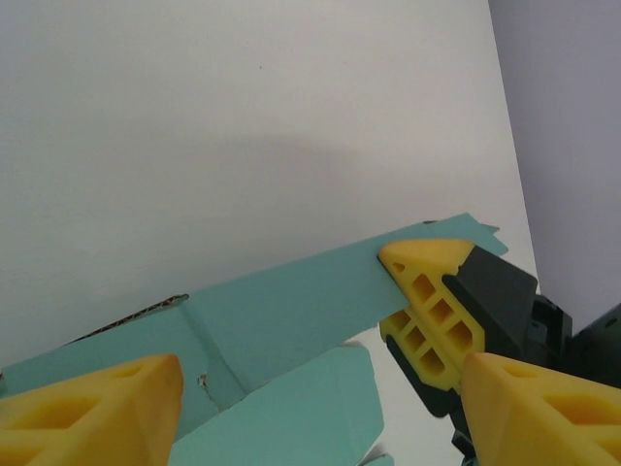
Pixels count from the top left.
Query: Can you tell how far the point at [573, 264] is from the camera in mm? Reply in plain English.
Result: Around 614 mm.
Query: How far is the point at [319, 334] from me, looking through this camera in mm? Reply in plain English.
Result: Around 132 mm.
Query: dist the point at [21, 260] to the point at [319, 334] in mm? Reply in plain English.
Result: Just about 148 mm.
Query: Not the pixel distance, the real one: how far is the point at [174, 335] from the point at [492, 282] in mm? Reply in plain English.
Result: The distance is about 116 mm.
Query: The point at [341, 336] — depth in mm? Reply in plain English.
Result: 134 mm.
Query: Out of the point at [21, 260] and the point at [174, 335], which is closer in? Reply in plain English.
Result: That would be the point at [174, 335].
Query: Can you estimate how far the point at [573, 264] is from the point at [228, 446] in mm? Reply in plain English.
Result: That's roughly 621 mm.
